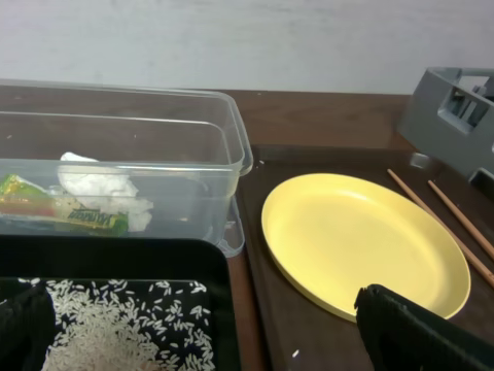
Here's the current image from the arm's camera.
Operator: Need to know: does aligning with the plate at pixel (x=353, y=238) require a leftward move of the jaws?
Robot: Nope.
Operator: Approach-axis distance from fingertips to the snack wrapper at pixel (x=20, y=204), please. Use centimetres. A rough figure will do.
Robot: That'd be 15 cm.
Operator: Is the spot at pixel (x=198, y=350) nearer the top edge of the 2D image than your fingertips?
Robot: Nope.
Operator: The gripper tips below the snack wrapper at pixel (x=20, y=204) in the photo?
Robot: Yep.
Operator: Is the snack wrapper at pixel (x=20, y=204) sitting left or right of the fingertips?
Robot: From what I can see, left.
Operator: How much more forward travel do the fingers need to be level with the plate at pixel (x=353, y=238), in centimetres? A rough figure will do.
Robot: About 20 cm, forward only.
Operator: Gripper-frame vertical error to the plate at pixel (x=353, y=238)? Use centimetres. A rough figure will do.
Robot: In the end effector's frame, the vertical correction needed to align with the plate at pixel (x=353, y=238) is 12 cm down.
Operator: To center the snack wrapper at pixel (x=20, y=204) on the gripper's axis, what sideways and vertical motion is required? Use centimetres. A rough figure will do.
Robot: The gripper should go 14 cm to the left and 5 cm down.
